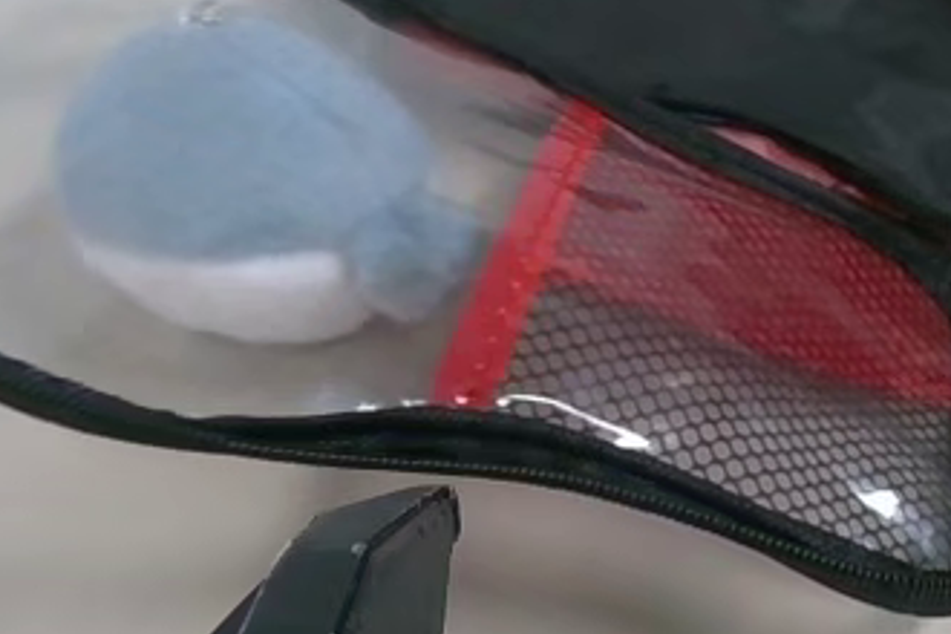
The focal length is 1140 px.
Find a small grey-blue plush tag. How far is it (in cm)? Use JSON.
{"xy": [246, 182], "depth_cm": 21.4}
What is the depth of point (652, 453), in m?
0.195
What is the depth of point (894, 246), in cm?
25.8
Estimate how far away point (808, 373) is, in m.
0.225
